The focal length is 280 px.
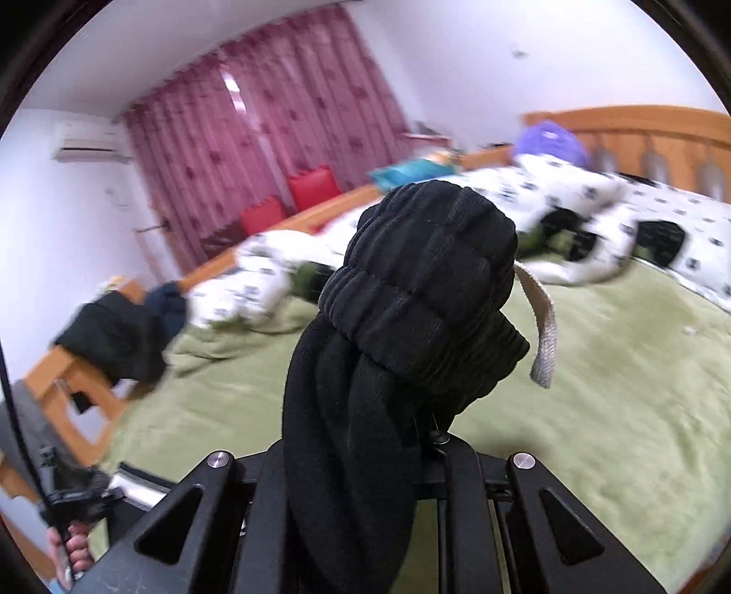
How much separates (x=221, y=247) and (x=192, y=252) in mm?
320

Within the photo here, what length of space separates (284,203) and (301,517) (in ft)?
7.862

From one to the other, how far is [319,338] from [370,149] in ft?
8.037

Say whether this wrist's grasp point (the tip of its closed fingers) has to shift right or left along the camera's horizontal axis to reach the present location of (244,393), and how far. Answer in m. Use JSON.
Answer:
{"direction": "left", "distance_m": 0.298}

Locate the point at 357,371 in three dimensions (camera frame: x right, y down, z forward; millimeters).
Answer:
(-4, 18, 82)

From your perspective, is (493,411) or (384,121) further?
(384,121)

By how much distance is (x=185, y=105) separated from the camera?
1587mm

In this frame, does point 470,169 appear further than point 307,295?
Yes

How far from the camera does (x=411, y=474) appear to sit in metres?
0.068

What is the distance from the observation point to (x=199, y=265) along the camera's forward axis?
218.8 centimetres

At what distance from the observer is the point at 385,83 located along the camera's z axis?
6.141ft

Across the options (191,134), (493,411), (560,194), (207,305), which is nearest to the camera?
(493,411)

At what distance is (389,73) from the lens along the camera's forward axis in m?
1.834

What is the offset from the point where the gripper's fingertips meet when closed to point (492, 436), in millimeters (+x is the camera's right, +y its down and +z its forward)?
(152, 121, 178)

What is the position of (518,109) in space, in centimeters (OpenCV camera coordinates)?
(75.8, -103.7, 102.3)

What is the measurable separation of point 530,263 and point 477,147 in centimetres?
146.4

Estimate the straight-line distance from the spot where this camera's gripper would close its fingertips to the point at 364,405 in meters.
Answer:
0.056

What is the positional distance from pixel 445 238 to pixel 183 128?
2.810 meters

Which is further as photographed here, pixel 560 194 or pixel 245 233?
pixel 245 233

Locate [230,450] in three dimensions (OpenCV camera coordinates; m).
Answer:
(-0.268, 0.264, 0.440)

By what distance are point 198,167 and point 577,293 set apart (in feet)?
8.659

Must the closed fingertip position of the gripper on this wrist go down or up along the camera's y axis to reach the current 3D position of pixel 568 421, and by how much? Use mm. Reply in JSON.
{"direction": "down", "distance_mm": 101}

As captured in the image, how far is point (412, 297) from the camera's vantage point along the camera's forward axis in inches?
3.19

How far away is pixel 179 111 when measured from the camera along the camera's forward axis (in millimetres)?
1595

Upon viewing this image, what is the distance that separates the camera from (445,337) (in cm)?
8.1

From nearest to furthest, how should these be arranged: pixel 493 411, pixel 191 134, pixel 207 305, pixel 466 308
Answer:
pixel 466 308
pixel 493 411
pixel 207 305
pixel 191 134

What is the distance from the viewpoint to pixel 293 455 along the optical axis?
6.7cm
